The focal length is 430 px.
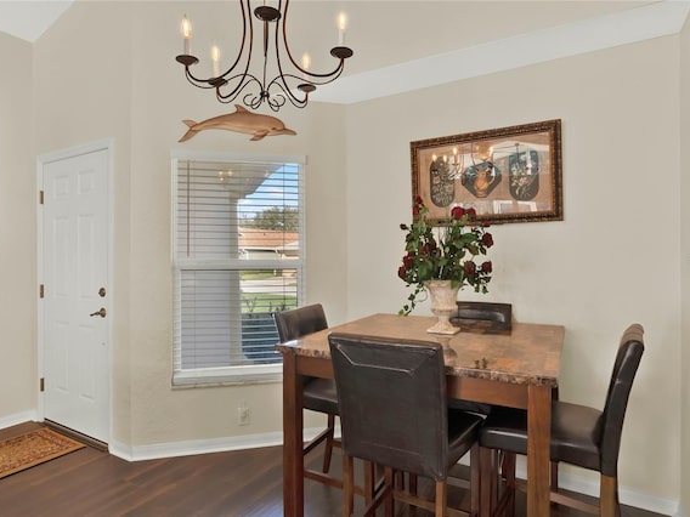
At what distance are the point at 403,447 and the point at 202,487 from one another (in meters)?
1.44

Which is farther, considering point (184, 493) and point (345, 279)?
point (345, 279)

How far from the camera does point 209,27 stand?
295 centimetres

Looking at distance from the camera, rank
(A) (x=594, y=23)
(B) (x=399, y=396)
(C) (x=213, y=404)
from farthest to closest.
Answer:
1. (C) (x=213, y=404)
2. (A) (x=594, y=23)
3. (B) (x=399, y=396)

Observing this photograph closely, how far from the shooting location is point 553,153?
2.52 m

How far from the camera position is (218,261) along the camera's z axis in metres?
2.97

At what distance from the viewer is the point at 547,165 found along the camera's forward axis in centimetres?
254

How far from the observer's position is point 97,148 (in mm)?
2981

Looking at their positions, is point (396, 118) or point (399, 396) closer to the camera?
point (399, 396)

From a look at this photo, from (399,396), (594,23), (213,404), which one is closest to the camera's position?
(399,396)

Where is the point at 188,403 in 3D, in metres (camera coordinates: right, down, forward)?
(-1.05, 0.98, 2.88)

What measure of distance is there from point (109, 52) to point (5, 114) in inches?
44.9

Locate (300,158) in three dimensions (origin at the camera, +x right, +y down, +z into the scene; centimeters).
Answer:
(-32, -72, 309)

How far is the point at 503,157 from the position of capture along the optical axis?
105 inches

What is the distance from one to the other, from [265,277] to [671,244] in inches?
95.8

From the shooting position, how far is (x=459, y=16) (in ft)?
8.66

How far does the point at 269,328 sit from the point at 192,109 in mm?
1608

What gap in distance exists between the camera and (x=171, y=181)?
2.88 meters

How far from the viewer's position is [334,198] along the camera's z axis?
10.6 feet

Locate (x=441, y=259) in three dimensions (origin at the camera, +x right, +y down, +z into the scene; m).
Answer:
(0.46, 0.00, 2.07)

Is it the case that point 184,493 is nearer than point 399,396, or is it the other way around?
point 399,396

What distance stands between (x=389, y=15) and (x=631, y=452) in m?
3.01

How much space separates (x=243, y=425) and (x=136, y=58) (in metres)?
2.56
